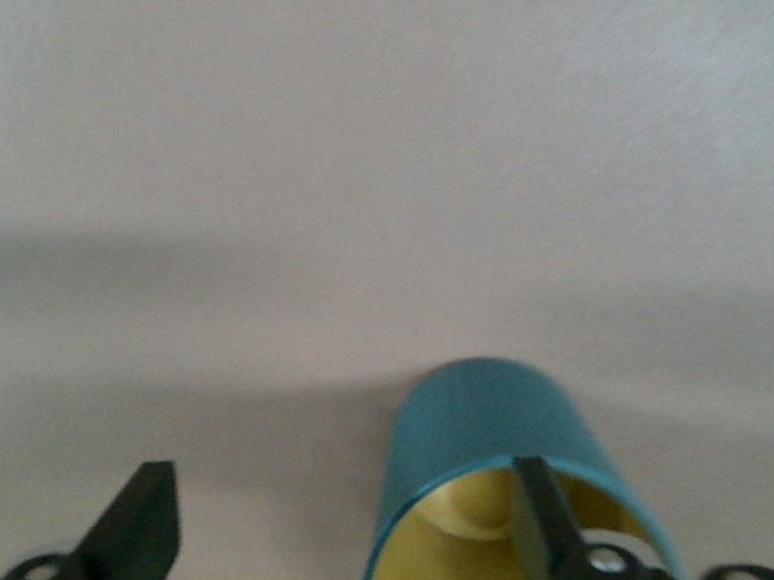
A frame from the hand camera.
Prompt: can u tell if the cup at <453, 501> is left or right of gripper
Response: Right

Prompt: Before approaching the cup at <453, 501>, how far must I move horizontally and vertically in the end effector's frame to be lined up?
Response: Right by 35 mm and down by 59 mm

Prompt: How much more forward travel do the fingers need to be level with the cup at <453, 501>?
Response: 98 mm

